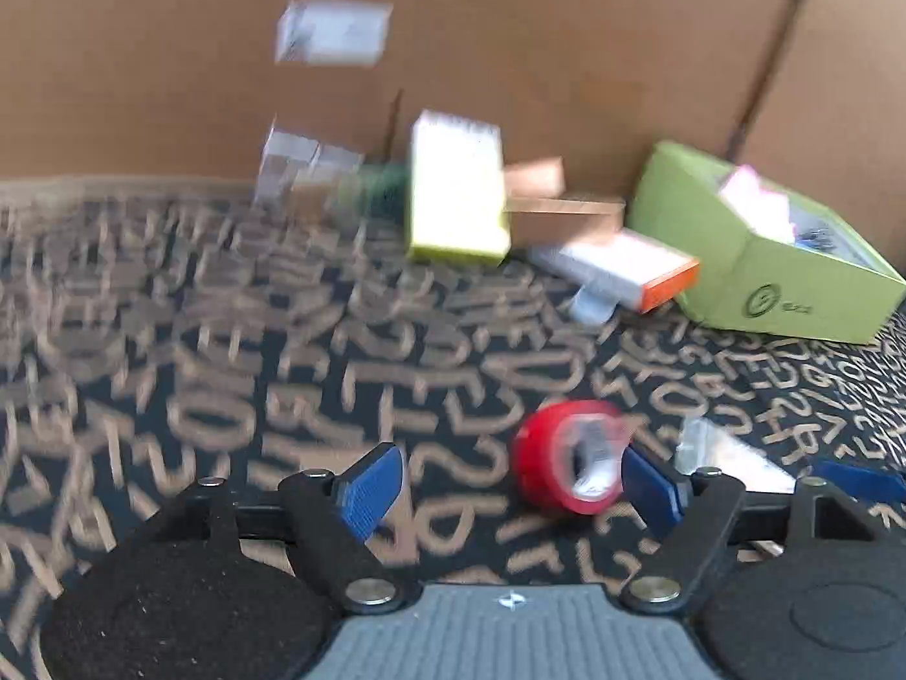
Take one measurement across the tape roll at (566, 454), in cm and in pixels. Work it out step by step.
Actual size ≈ 4.2 cm
Edge pixels: (560, 509), (577, 400)
Size in the image = √((577 - 560)² + (509 - 400)²) = 110 px
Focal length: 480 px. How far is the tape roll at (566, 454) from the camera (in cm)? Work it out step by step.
Depth = focal length · actual size / size in the image = 480 · 4.2 / 110 = 18.3 cm
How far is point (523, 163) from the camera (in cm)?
39.1
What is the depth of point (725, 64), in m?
0.365
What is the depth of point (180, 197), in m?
0.289
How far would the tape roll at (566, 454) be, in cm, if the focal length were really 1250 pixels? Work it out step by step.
Depth = focal length · actual size / size in the image = 1250 · 4.2 / 110 = 47.7 cm
